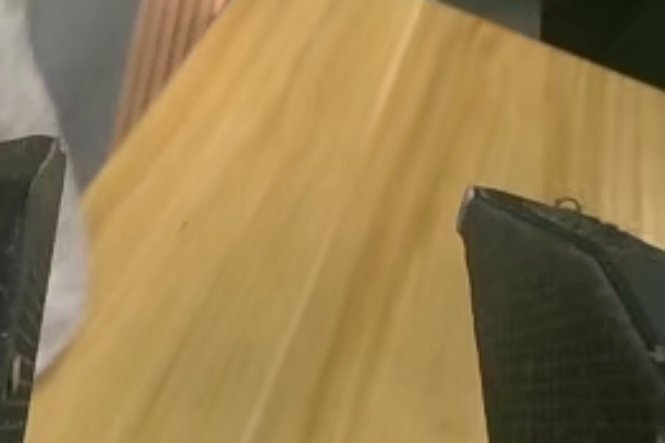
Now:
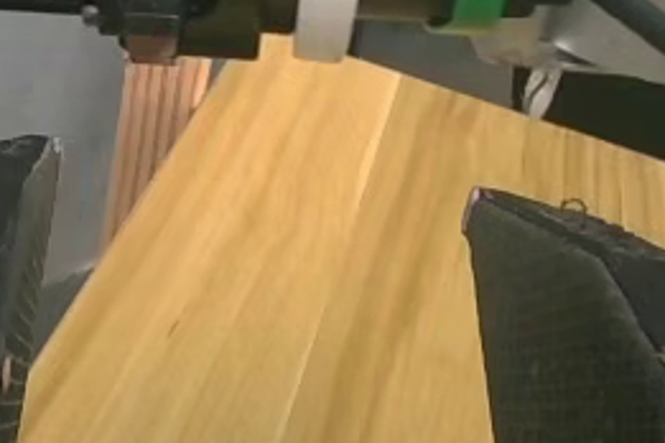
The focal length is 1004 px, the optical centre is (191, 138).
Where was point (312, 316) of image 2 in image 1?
[327, 222]
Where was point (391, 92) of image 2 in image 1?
[414, 14]
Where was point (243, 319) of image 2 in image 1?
[258, 220]
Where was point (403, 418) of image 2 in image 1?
[416, 326]
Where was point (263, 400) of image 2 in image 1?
[275, 299]
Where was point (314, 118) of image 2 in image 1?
[337, 34]
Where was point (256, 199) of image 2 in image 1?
[274, 107]
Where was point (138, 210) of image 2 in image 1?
[155, 108]
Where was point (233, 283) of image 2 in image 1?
[248, 185]
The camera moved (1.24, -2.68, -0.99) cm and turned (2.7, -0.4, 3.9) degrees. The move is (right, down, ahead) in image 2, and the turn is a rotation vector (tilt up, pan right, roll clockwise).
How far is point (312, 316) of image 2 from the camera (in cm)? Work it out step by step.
Same point in image 1: (327, 222)
Lens distortion: small
With the camera's turn undone = (327, 222) rotated by (-2.7, 0.4, -3.9) degrees = (342, 260)
Disparity in y = 260 - 316 = -56 px
Pixels from centre = 260 - 138 = 122 px
Depth = (focal length * move down - pixels from centre * move ahead) / disparity = (1004 * (-2.68) - 122 * (-0.99)) / (-56) = (-2690.72 - (-120.78)) / (-56) = -2569.94 / (-56) = 45.9 cm
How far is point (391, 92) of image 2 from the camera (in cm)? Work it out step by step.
Same point in image 1: (414, 14)
Lens distortion: small
With the camera's turn undone = (414, 14) rotated by (-2.7, 0.4, -3.9) degrees = (413, 47)
Disparity in y = 47 - 92 = -45 px
Pixels from centre = 47 - 138 = -91 px
Depth = (focal length * move down - pixels from centre * move ahead) / disparity = (1004 * (-2.68) - (-91) * (-0.99)) / (-45) = (-2690.72 - 90.09) / (-45) = -2780.81 / (-45) = 61.8 cm
